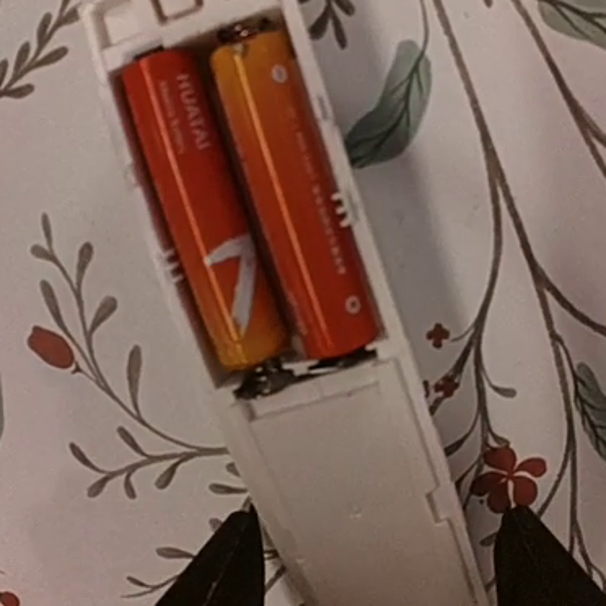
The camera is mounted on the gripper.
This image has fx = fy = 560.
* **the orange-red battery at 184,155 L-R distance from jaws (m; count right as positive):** -0.025
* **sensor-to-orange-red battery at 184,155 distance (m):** 0.067
